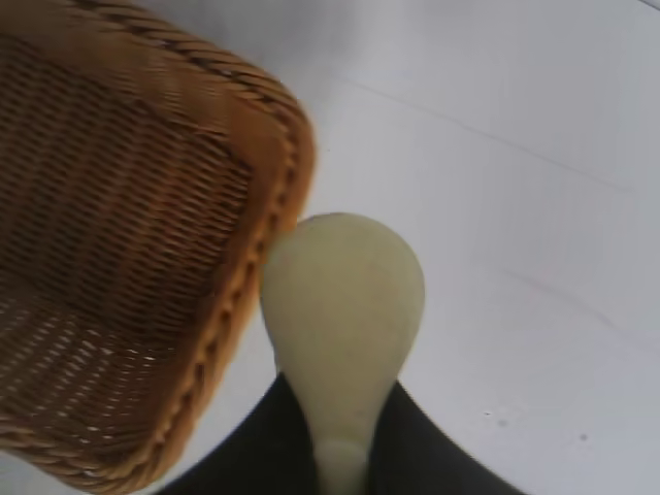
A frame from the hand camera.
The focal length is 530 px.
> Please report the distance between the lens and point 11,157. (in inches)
11.4 inches
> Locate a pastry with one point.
not in the image
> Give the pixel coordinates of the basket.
270,197
